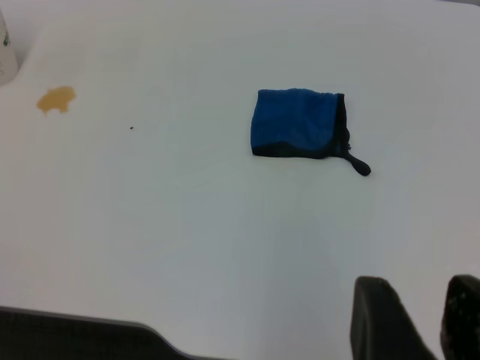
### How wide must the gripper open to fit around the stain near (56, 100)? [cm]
Best guess: 4.8 centimetres.

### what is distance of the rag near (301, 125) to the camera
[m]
0.586 metres, roughly.

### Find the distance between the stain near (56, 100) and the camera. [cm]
It's about 62.0 centimetres away.

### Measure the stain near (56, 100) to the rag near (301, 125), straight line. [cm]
Straight line: 33.0 centimetres.

